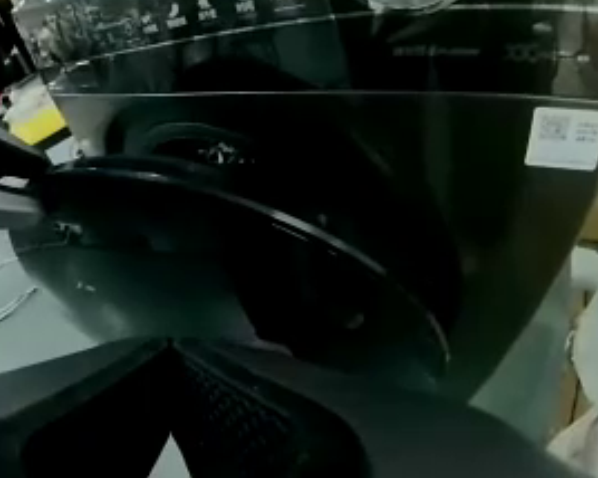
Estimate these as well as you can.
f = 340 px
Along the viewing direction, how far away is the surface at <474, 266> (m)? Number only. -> 0.24
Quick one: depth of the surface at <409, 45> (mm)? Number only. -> 151
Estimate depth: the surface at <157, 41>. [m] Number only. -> 0.20
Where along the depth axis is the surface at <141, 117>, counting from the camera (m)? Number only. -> 0.28
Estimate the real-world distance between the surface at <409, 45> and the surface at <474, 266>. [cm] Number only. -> 15
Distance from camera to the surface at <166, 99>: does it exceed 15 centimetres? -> Yes
